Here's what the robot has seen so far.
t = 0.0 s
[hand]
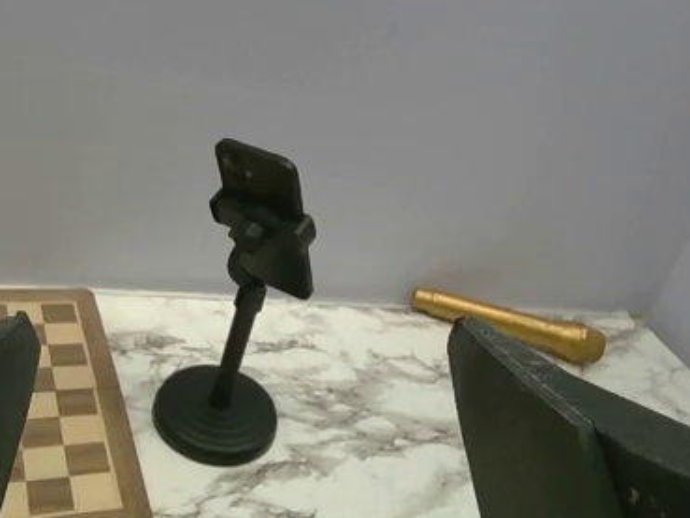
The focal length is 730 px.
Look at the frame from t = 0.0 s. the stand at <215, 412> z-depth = 640 millimeters
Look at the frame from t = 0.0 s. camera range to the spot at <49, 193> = 683 millimeters
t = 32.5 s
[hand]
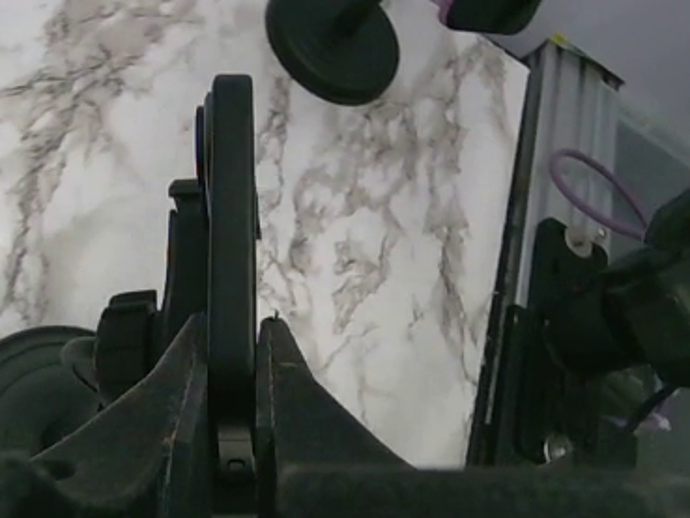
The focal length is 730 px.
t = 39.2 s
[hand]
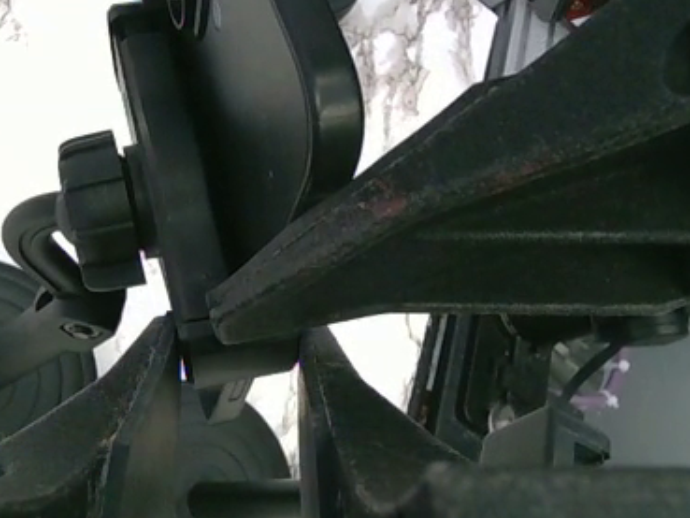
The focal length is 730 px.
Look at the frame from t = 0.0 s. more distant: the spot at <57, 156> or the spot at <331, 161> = the spot at <331, 161>
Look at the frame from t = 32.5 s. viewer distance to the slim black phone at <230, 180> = 129 millimeters
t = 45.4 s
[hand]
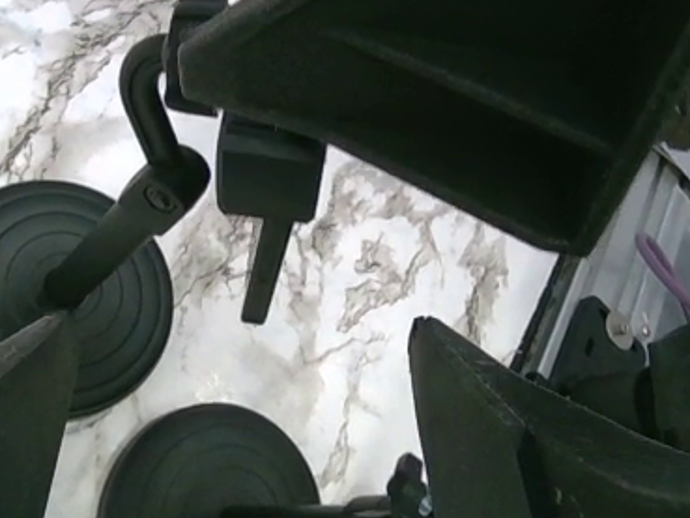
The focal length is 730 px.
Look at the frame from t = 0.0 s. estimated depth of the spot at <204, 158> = 721 millimeters
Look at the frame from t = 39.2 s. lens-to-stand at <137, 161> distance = 142 millimeters
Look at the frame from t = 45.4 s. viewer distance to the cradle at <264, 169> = 153 millimeters
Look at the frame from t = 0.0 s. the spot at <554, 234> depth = 953 millimeters
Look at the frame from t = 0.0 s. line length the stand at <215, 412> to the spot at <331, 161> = 292 millimeters
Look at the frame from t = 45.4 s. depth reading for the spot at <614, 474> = 75 millimeters
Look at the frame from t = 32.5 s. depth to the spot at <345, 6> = 534 millimeters
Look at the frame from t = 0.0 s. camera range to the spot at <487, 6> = 735 millimeters
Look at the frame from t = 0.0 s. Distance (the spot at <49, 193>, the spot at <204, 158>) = 155 millimeters
